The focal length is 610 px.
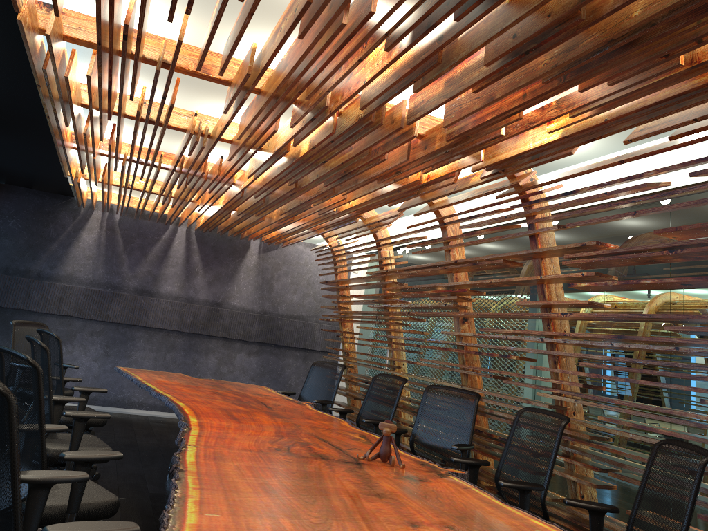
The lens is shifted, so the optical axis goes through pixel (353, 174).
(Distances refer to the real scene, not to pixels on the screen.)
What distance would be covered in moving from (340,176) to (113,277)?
220 inches

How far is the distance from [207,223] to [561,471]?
6281mm

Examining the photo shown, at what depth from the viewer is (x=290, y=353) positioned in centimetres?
1026

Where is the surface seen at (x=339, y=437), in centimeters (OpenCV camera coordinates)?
(-11, 191, 440)

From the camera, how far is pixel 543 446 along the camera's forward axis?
157 inches

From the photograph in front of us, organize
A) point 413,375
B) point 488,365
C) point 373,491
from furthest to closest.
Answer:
point 488,365 → point 413,375 → point 373,491

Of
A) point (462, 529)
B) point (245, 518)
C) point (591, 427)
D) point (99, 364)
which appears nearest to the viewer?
point (245, 518)

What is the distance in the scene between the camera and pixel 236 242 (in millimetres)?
10291

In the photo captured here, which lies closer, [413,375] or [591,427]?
[591,427]

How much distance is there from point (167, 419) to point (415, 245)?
17.5ft

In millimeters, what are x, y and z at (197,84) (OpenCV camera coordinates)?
(-1439, -832, 5573)

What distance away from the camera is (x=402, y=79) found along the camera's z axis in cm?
350

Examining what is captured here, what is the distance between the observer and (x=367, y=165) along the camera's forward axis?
513 cm

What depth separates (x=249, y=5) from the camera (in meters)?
2.90

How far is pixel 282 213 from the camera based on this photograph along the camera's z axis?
7.58 meters

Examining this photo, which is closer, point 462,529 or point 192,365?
point 462,529

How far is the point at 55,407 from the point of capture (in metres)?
4.41

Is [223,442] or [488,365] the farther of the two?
[488,365]

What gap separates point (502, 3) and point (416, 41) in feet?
1.68

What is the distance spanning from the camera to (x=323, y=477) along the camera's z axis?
3040 mm

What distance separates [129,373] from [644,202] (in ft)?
18.7

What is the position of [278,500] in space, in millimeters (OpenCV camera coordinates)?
(-311, 1343, 2495)

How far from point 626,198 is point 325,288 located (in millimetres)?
4845
